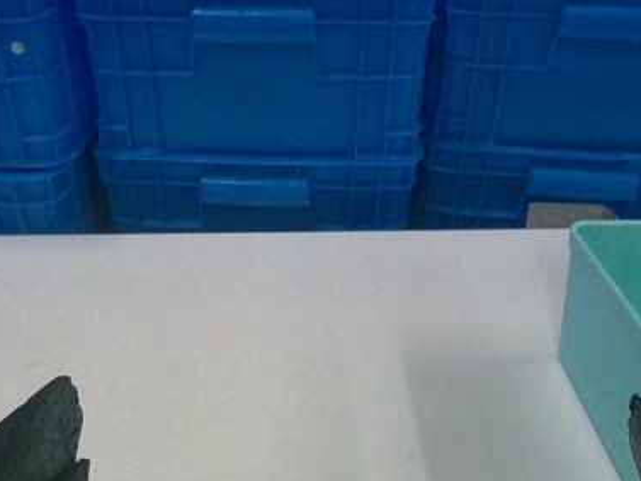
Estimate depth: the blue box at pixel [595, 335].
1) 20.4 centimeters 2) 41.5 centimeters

2

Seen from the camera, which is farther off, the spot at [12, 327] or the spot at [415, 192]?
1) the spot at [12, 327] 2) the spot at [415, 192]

2

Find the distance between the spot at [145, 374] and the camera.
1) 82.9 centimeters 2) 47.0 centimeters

2

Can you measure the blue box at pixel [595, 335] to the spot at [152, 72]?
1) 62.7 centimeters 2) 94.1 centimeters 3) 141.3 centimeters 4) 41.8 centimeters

4

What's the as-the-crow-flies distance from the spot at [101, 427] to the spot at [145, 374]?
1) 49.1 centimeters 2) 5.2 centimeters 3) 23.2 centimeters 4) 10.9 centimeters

2

